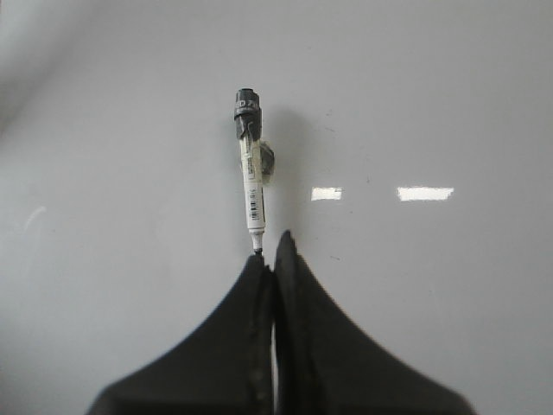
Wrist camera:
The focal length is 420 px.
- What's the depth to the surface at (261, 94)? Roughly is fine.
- 37cm
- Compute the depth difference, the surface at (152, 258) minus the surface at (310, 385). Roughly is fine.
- 29cm
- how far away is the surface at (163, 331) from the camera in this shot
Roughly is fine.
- 36cm
